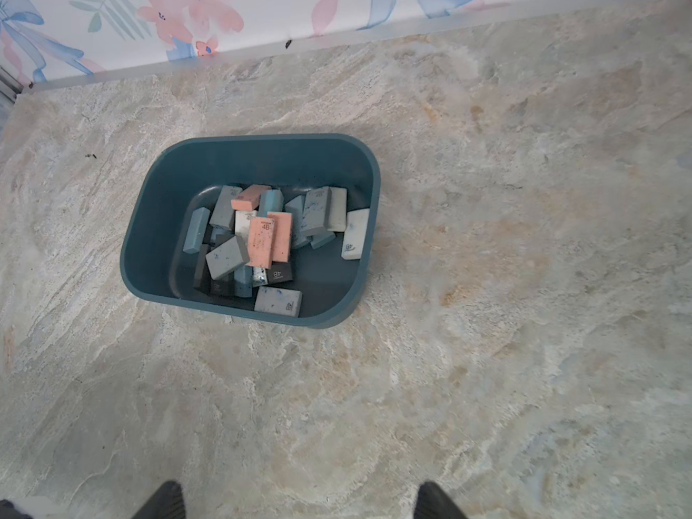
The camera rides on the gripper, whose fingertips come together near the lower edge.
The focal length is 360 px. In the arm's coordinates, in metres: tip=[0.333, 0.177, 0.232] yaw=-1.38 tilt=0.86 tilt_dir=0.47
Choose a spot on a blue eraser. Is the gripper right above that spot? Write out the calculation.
Blue eraser: pixel (199, 217)
Going straight down, the gripper lands at: (382, 462)
Gap right in the image ≈ -0.172 m
Gap up in the image ≈ 0.221 m
Image right, in the arm's axes = (cos(yaw), sin(yaw)) = (cos(-1.38), sin(-1.38)) = (0.190, -0.982)
Image up, in the arm's axes = (-sin(yaw), cos(yaw)) = (0.982, 0.190)
Move = gap right × image right + gap up × image up = -0.172 × (0.190, -0.982) + 0.221 × (0.982, 0.190) = (0.184, 0.211) m
Goal = tip + move = (0.333, 0.177) + (0.184, 0.211) = (0.517, 0.388) m
Distance to move = √(0.184² + 0.211²) = 0.280 m
Lined up (within 0.02 m)? 0.280 ≥ 0.02, so no
